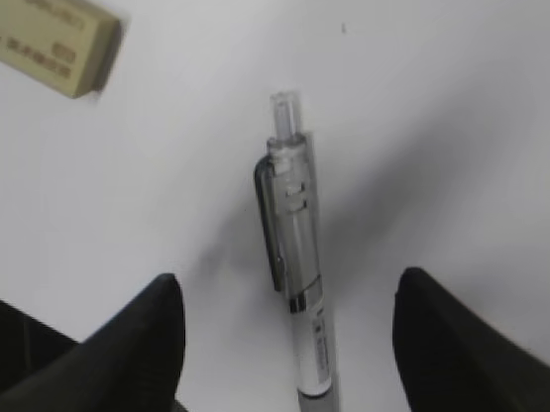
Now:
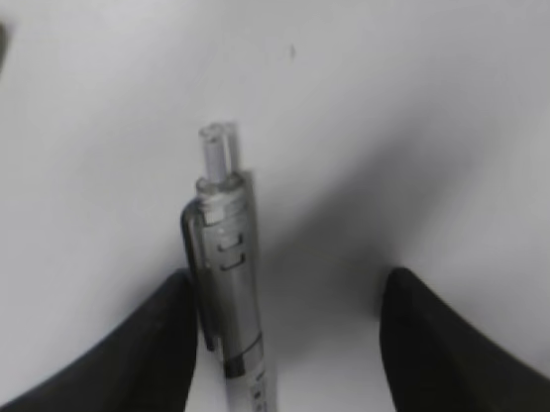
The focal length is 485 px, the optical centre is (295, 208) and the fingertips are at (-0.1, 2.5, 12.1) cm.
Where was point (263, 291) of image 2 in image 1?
[321, 238]
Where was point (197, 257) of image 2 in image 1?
[267, 205]
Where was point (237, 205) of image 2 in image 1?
[300, 158]
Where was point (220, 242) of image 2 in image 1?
[286, 189]
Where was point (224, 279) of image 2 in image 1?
[289, 222]
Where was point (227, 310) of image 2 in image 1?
[291, 251]
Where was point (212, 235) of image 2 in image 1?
[280, 183]
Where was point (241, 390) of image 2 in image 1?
[304, 324]
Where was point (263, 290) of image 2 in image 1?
[321, 237]
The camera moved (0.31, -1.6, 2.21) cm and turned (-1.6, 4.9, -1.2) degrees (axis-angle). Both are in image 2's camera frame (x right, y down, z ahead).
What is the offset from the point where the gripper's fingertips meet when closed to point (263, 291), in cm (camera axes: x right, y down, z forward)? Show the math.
Same point in image 1: (321, 238)
Lens distortion: small
Corrected for the turn = (321, 238) rotated by (1.6, -4.9, 1.2) degrees = (279, 224)
Parallax in y = 224 - 291 = -67 px
Pixels from centre = 224 - 208 = 16 px
Depth = (focal length · move down - pixels from centre · move ahead) / parallax = (485 · (-1.6) - 16 · 2.21) / (-67) = (-776 - 35.36) / (-67) = -811.36 / (-67) = 12.1 cm
Right of the camera = (x - centre x) · depth / focal length = (263 - 295) · 12.1 / 485 = -0.8 cm
Down from the camera = (y - centre y) · depth / focal length = (291 - 208) · 12.1 / 485 = 2.1 cm
Offset = (right, down, depth) - fingertips = (-0.8, 2.1, 12.1) - (-0.1, 2.5, 12.1) = (-0.7, -0.4, 0.0) cm
Would closing now pinch that exact spot? yes
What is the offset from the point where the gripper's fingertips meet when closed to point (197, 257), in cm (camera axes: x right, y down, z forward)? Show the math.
Same point in image 1: (267, 205)
Lens distortion: small
Corrected for the turn = (267, 205) rotated by (1.6, -4.9, 1.2) degrees = (225, 190)
Parallax in y = 190 - 257 = -67 px
Pixels from centre = 190 - 208 = -18 px
Depth = (focal length · move down - pixels from centre · move ahead) / parallax = (485 · (-1.6) - (-18) · 2.21) / (-67) = (-776 - (-39.78)) / (-67) = -736.22 / (-67) = 11.0 cm
Right of the camera = (x - centre x) · depth / focal length = (197 - 295) · 11.0 / 485 = -2.2 cm
Down from the camera = (y - centre y) · depth / focal length = (257 - 208) · 11.0 / 485 = 1.1 cm
Offset = (right, down, depth) - fingertips = (-2.2, 1.1, 11.0) - (-0.1, 2.5, 12.1) = (-2.1, -1.4, -1.1) cm
Would closing now pinch that exact spot? maybe
